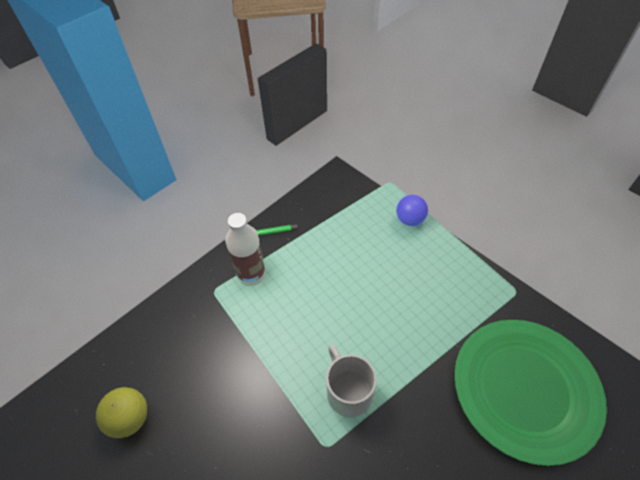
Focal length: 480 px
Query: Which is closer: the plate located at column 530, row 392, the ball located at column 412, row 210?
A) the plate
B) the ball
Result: A)
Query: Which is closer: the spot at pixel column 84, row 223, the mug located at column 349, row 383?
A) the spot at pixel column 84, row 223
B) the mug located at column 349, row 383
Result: B)
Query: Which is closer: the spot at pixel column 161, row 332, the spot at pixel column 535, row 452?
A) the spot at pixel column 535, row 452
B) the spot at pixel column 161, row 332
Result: A)
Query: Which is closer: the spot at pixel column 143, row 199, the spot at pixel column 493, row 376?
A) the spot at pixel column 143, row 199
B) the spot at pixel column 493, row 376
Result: B)
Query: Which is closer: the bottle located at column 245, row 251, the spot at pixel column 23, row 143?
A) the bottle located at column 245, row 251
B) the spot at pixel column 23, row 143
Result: A)
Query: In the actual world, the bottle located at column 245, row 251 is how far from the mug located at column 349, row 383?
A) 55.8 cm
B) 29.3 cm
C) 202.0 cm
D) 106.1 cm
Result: B)
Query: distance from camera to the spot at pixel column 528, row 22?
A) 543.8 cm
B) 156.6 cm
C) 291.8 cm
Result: C)
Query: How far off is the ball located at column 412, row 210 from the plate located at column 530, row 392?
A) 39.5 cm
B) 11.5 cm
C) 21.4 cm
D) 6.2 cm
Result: A)
